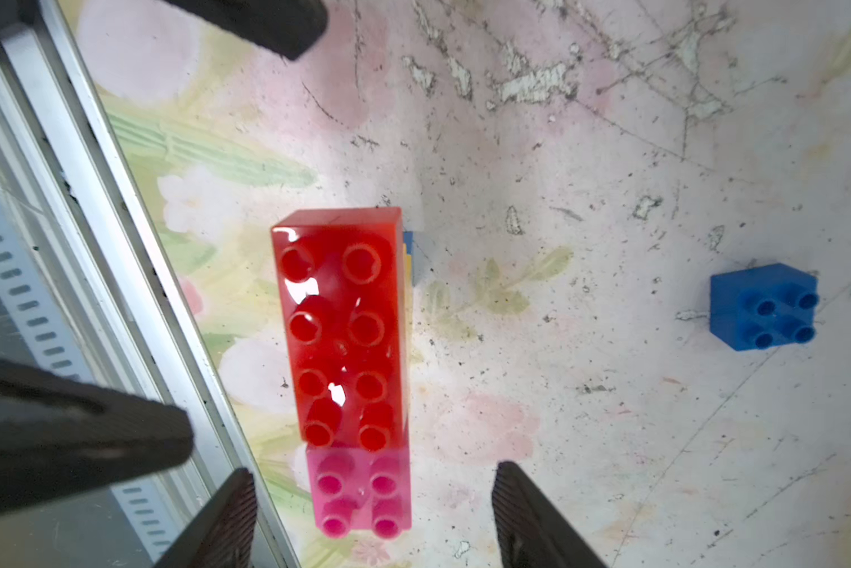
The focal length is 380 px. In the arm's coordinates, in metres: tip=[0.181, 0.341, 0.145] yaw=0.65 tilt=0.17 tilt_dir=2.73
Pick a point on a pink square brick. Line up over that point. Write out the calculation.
Pink square brick: at (358, 493)
Going straight down, the gripper lands at: (377, 451)
Error right in the image ≈ -0.006 m
Error up in the image ≈ -0.017 m
Image right, in the arm's axes = (cos(yaw), sin(yaw)) = (cos(0.65), sin(0.65)) = (0.796, 0.605)
Image up, in the arm's axes = (-sin(yaw), cos(yaw)) = (-0.605, 0.796)
Move = error right × image right + error up × image up = -0.006 × (0.796, 0.605) + (-0.017) × (-0.605, 0.796) = (0.006, -0.017) m
Target = tip + move = (0.181, 0.341) + (0.006, -0.017) = (0.187, 0.324) m
Length of the move = √(0.006² + (-0.017)²) = 0.018 m
Already lined up (within 0.02 m)? 0.018 < 0.02, so yes
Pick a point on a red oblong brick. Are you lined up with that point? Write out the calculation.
Red oblong brick: at (340, 325)
Going straight down, the gripper lands at: (377, 451)
Error right in the image ≈ -0.010 m
Error up in the image ≈ 0.036 m
Image right, in the arm's axes = (cos(yaw), sin(yaw)) = (cos(0.65), sin(0.65)) = (0.796, 0.605)
Image up, in the arm's axes = (-sin(yaw), cos(yaw)) = (-0.605, 0.796)
Move = error right × image right + error up × image up = -0.010 × (0.796, 0.605) + 0.036 × (-0.605, 0.796) = (-0.030, 0.023) m
Target = tip + move = (0.181, 0.341) + (-0.030, 0.023) = (0.151, 0.364) m
Length of the move = √((-0.030)² + 0.023²) = 0.038 m
Lined up (within 0.02 m)? 0.038 ≥ 0.02, so no
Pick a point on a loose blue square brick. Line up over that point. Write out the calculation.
Loose blue square brick: at (761, 307)
Going straight down, the gripper lands at: (377, 451)
Error right in the image ≈ 0.176 m
Error up in the image ≈ 0.010 m
Image right, in the arm's axes = (cos(yaw), sin(yaw)) = (cos(0.65), sin(0.65)) = (0.796, 0.605)
Image up, in the arm's axes = (-sin(yaw), cos(yaw)) = (-0.605, 0.796)
Move = error right × image right + error up × image up = 0.176 × (0.796, 0.605) + 0.010 × (-0.605, 0.796) = (0.134, 0.114) m
Target = tip + move = (0.181, 0.341) + (0.134, 0.114) = (0.315, 0.455) m
Length of the move = √(0.134² + 0.114²) = 0.176 m
Already lined up (within 0.02 m)? 0.176 ≥ 0.02, so no
